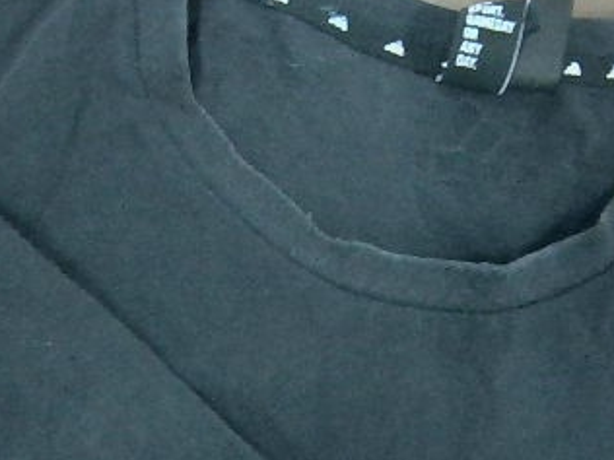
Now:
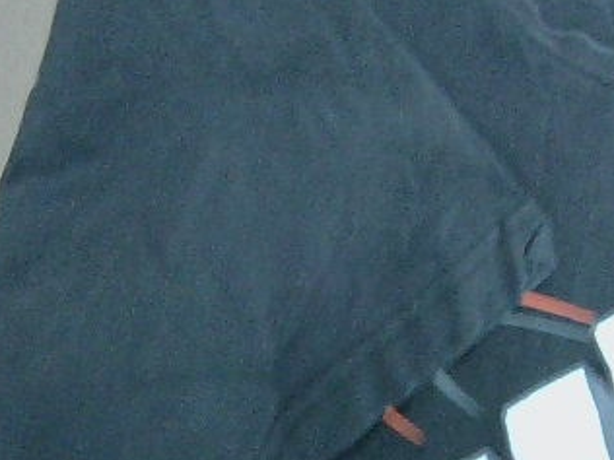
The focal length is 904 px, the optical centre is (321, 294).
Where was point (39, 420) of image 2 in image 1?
out of view
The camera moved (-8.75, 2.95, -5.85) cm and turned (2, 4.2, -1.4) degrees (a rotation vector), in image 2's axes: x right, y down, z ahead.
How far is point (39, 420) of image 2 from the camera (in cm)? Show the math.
Same point in image 1: out of view, so can't triangulate
Depth by eye ≈ 21.9 cm
